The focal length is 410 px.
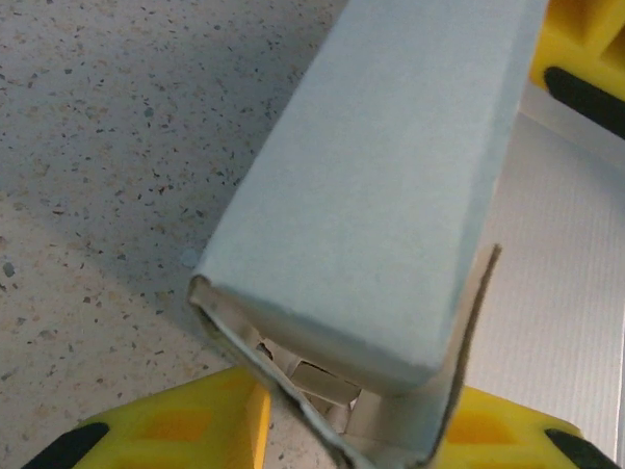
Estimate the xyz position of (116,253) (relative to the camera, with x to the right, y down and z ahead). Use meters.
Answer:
(-0.077, 0.007, 0.160)

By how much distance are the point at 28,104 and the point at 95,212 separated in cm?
5.7

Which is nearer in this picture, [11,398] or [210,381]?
[210,381]

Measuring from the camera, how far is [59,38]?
0.186 m

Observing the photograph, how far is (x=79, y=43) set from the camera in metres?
0.188

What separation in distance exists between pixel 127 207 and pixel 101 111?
0.156 ft

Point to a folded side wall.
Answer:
[383, 197]

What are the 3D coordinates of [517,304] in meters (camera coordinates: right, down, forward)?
(0.101, 0.034, 0.196)

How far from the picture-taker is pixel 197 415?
0.070 m

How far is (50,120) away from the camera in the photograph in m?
0.172

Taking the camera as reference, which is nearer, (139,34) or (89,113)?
(89,113)

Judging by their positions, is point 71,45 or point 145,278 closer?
point 145,278

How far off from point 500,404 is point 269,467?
10.7 cm

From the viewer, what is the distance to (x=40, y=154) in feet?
0.544

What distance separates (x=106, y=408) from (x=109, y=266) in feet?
0.169

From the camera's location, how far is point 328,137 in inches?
2.06

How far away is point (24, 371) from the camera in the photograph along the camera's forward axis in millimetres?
139

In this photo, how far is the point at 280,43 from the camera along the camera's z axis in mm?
216
